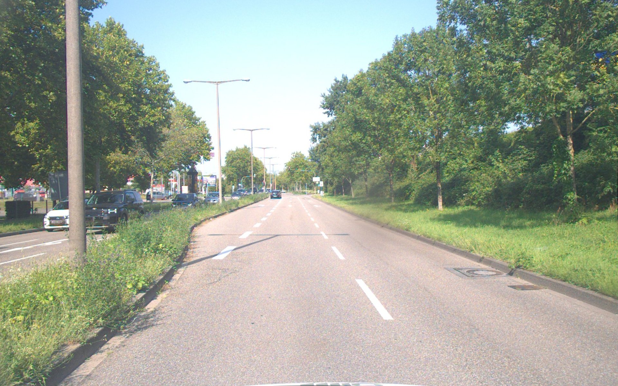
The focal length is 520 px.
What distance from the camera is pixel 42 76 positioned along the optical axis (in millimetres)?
24292

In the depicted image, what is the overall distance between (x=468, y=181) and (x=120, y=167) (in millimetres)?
44533

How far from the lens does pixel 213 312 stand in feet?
22.4

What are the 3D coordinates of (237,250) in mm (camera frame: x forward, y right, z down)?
(14182, -2104, 1565)

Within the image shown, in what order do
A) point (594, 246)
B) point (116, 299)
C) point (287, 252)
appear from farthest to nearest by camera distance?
point (287, 252), point (594, 246), point (116, 299)

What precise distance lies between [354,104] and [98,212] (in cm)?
2644

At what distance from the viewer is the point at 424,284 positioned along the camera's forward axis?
8.80 meters

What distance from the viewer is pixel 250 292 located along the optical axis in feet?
26.7

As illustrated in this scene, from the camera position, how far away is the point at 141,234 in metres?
9.61

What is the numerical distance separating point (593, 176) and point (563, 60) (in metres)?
8.03

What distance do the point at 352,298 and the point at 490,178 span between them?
22.8m

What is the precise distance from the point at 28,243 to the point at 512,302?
17.0m

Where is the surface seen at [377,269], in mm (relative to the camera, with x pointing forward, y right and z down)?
(10612, 1285, 1545)

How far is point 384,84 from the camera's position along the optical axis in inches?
1195

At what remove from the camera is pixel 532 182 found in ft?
75.1

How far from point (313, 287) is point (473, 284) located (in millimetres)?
2783

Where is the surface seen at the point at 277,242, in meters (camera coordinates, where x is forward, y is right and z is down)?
(16.45, -1.16, 1.59)

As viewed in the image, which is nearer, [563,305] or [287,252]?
[563,305]

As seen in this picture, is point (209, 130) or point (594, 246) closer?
point (594, 246)

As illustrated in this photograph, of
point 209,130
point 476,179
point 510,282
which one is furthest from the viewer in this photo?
point 209,130

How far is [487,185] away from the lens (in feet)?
88.0

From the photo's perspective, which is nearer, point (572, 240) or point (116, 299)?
point (116, 299)

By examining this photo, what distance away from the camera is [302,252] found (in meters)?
13.5
